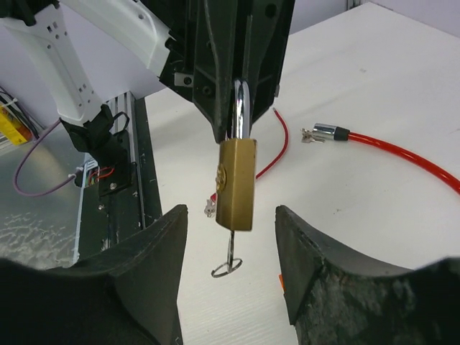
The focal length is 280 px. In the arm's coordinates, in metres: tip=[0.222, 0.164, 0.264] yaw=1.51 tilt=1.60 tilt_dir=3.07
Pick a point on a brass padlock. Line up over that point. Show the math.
Brass padlock: at (237, 183)
Going straight down, the gripper lands at: (231, 210)
Offset right in the picture ≈ 0.012 m
Offset up in the picture ≈ -0.009 m, ignoring height (the point only appears above the landing spot because of the viewpoint)
Picture right, in the arm's axes = (cos(yaw), sin(yaw)) = (cos(1.51), sin(1.51)) = (0.061, 0.998)
Picture up, in the arm's axes = (-sin(yaw), cos(yaw)) = (-0.998, 0.061)
Move = offset right × picture right + offset up × picture up = 0.012 × (0.061, 0.998) + (-0.009) × (-0.998, 0.061) = (0.010, 0.011) m
Target = tip + move = (0.222, 0.164) + (0.010, 0.011) = (0.232, 0.175) m
Distance to move = √(0.010² + 0.011²) = 0.015 m
Lined up before moving (within 0.02 m)? 0.015 < 0.02, so yes
